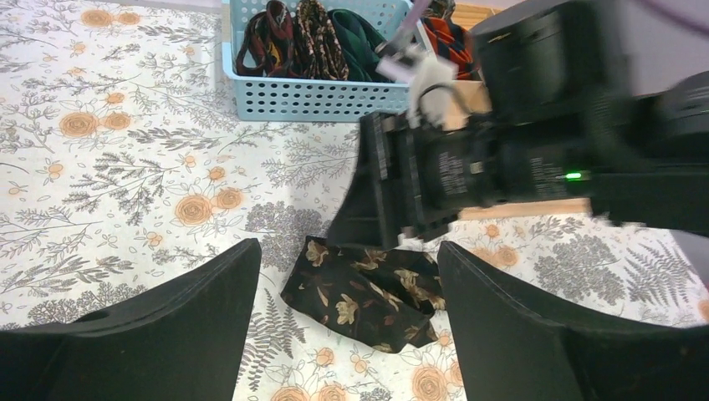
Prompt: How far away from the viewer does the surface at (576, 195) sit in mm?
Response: 207

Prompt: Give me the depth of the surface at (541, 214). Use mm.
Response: 533

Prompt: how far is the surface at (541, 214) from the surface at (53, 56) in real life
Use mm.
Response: 711

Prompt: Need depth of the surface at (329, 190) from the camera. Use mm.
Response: 471

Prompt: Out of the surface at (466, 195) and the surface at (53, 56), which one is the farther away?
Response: surface at (53, 56)

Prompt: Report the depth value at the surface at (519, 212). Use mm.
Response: 516

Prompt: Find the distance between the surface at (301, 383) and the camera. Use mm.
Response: 352

